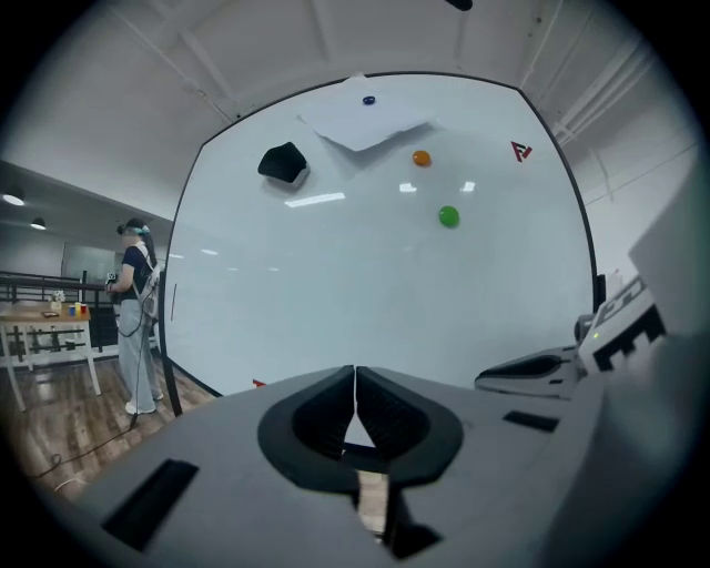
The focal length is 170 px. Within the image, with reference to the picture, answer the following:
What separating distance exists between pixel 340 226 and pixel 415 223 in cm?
12.2

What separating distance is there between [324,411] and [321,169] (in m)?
0.368

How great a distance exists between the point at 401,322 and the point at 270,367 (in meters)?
0.260

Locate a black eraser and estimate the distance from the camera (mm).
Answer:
(283, 163), 268 mm

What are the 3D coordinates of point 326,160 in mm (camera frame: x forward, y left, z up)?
(289, 56, 248)

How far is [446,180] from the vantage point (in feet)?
0.774

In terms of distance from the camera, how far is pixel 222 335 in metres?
0.322

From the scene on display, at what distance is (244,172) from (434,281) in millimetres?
512

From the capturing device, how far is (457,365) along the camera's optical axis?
8.44 inches

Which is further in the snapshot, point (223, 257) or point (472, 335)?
point (223, 257)

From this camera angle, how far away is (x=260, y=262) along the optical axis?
0.305 metres

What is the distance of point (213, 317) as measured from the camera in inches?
13.09

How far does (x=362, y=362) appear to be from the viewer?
24.8 cm

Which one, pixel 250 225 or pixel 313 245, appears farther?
pixel 250 225

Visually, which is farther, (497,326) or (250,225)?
(250,225)

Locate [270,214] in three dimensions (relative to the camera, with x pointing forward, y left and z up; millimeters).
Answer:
(309, 173, 143)

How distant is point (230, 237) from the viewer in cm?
33.4

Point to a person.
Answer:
(137, 316)

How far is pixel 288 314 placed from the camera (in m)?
0.282
